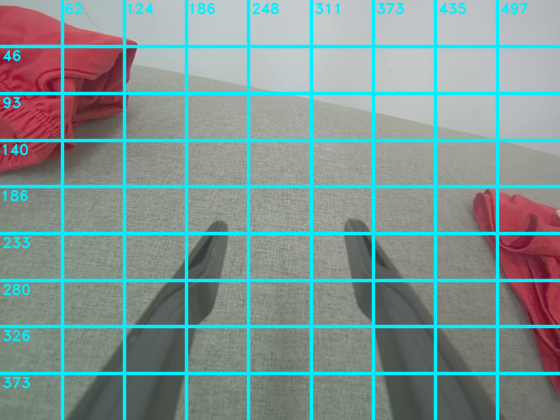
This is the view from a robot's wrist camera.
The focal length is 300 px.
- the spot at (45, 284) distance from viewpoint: 5.8 inches.
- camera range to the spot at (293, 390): 5.3 inches.
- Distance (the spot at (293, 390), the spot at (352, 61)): 22.0 inches.
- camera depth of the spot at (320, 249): 7.5 inches.
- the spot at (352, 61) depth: 21.4 inches.
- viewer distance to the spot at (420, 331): 2.5 inches.
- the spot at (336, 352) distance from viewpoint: 5.9 inches.
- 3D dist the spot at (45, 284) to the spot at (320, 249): 6.1 inches.
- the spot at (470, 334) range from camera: 6.7 inches.
